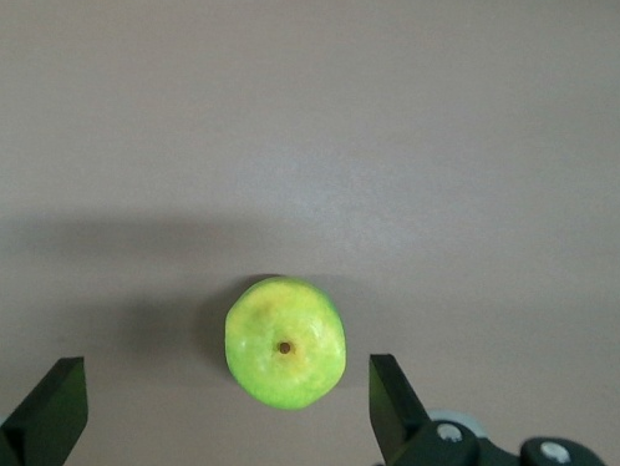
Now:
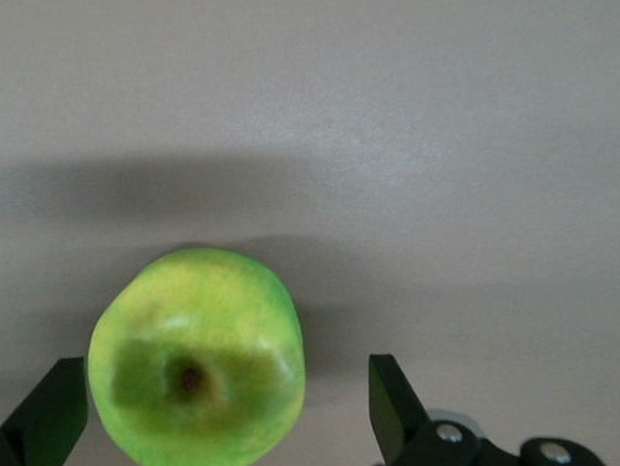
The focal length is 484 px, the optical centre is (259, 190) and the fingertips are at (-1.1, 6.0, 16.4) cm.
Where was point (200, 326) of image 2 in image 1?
[294, 316]
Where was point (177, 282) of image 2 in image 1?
[281, 292]
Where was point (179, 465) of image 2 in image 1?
[278, 393]
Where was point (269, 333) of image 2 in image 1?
[330, 323]
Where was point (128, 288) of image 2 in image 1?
[248, 295]
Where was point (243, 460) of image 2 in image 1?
[312, 395]
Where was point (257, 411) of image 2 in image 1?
[322, 366]
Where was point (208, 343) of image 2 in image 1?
[298, 326]
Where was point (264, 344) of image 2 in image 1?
[328, 329]
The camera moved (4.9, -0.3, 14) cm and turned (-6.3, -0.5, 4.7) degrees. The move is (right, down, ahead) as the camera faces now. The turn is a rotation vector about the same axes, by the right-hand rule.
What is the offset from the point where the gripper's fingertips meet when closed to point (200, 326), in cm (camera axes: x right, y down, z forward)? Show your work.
Same point in image 1: (294, 316)
Lens distortion: small
With the camera's turn undone = (294, 316) rotated by (6.3, 0.5, -4.7) degrees = (305, 257)
Shift in x = 305 − 200 = 105 px
Pixels from centre = 305 − 259 = 46 px
Depth = (focal length × move right − pixels from centre × move ahead) / shift = (484 × 4.9 − 46 × 14) / 105 = (2371.6 − 644) / 105 = 1727.6 / 105 = 16.5 cm
Right of the camera = (x − centre x) × depth / focal length = (200 − 259) × 16.5 / 484 = -2.0 cm
Down from the camera = (y − centre y) × depth / focal length = (326 − 190) × 16.5 / 484 = 4.6 cm
From the fingertips = (right, down, depth) − fingertips = (-2.0, 4.6, 16.5) − (-1.1, 6.0, 16.4) = (-0.9, -1.4, 0.1) cm
Is that point where the fingertips would close? maybe
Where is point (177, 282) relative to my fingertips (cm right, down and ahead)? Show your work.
Same point in image 1: (281, 292)
Lens distortion: small
With the camera's turn undone = (281, 292) rotated by (6.3, 0.5, -4.7) degrees = (291, 235)
Shift in x = 291 − 177 = 114 px
Pixels from centre = 291 − 259 = 32 px
Depth = (focal length × move right − pixels from centre × move ahead) / shift = (484 × 4.9 − 32 × 14) / 114 = (2371.6 − 448) / 114 = 1923.6 / 114 = 16.9 cm
Right of the camera = (x − centre x) × depth / focal length = (177 − 259) × 16.9 / 484 = -2.9 cm
Down from the camera = (y − centre y) × depth / focal length = (282 − 190) × 16.9 / 484 = 3.2 cm
From the fingertips = (right, down, depth) − fingertips = (-2.9, 3.2, 16.9) − (-1.1, 6.0, 16.4) = (-1.8, -2.8, 0.5) cm
Is that point where the fingertips would close? no
